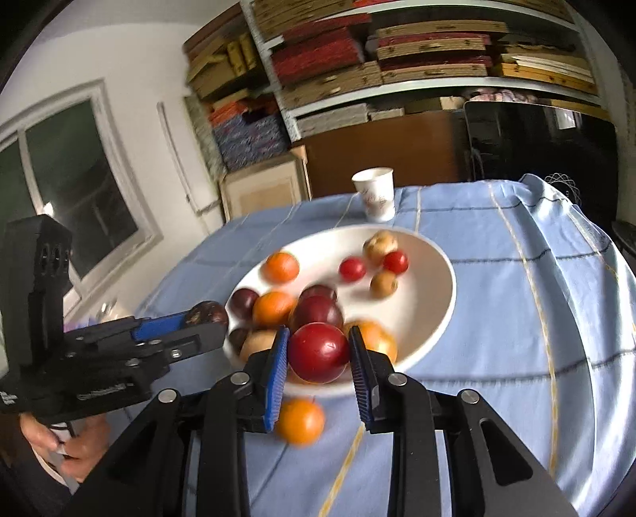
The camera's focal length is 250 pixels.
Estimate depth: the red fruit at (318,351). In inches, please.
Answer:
4.1 inches
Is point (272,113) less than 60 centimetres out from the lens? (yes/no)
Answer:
No
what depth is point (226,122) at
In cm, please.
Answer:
135.2 centimetres
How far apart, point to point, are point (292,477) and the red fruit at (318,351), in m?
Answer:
0.122 metres
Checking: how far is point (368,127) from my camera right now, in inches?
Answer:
41.2 inches
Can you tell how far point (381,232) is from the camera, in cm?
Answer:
30.8 centimetres
